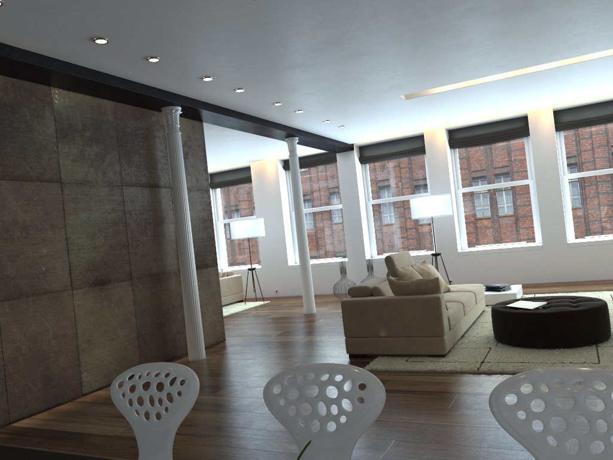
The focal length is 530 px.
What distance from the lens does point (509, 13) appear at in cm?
460

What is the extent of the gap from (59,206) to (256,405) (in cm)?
260

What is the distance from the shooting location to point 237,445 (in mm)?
3343

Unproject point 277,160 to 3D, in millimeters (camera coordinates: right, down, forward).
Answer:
(-632, -1518, 11556)

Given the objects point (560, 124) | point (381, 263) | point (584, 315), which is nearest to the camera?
point (584, 315)

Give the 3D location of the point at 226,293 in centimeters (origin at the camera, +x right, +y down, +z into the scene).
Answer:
(-165, 131, 1093)

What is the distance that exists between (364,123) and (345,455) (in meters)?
7.50

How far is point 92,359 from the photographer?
5.07 meters

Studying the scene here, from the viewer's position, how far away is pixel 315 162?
11.4m

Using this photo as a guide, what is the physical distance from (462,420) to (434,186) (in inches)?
281

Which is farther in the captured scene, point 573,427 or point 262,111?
point 262,111

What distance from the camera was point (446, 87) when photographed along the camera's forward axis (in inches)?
280

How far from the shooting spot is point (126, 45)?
4403 millimetres

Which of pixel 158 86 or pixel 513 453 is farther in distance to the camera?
pixel 158 86

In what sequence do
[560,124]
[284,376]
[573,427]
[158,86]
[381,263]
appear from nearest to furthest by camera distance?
[573,427]
[284,376]
[158,86]
[560,124]
[381,263]

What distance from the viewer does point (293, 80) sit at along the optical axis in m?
5.89

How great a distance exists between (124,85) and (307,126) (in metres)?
3.72

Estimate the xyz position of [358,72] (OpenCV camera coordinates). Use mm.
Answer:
(578, -1735, 5862)

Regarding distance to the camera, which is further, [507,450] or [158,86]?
[158,86]

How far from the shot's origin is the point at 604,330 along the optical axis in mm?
4808

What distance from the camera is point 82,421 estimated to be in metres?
4.19

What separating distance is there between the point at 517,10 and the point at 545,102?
451 cm

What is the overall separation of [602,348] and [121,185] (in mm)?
4873
